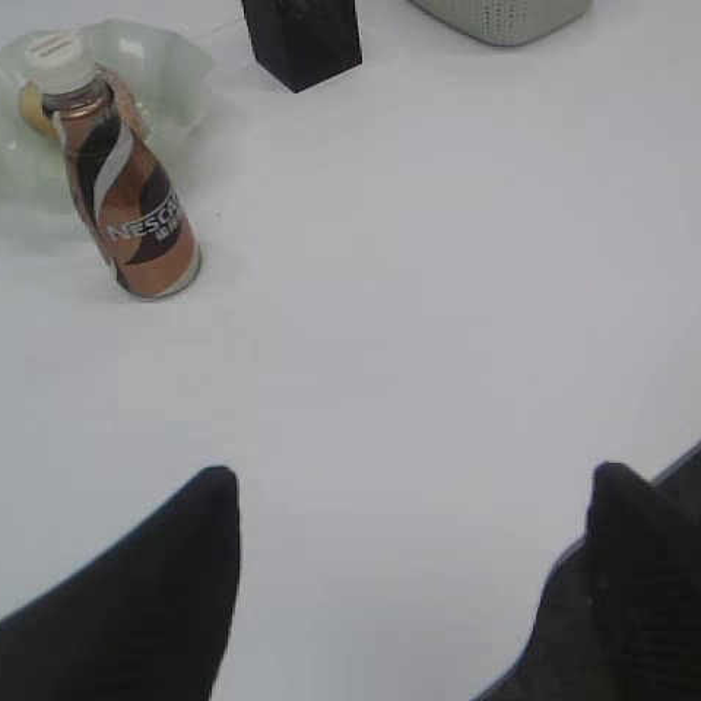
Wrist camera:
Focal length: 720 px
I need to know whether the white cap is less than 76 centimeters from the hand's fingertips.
Yes
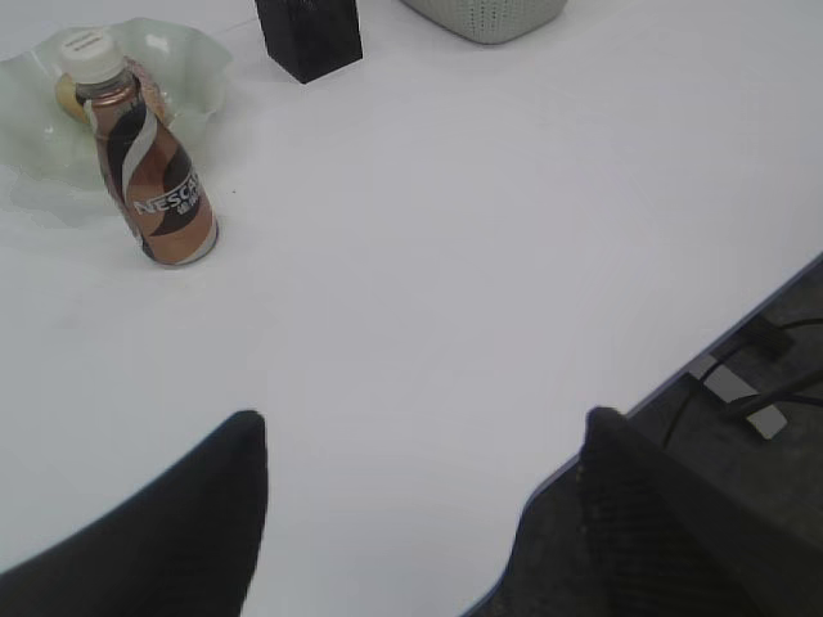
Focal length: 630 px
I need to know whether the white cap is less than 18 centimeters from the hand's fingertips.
No
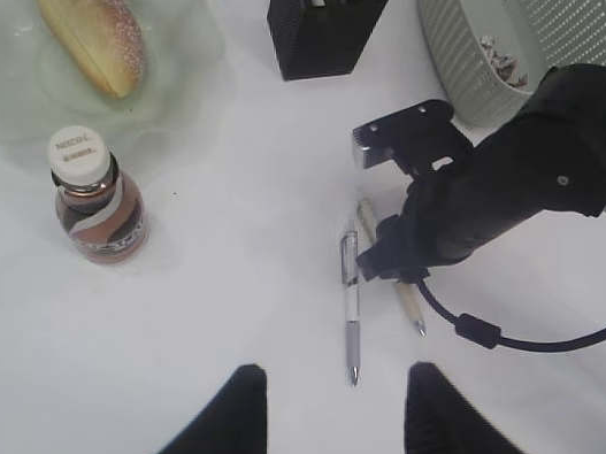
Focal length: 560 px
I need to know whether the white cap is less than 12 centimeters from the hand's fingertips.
No
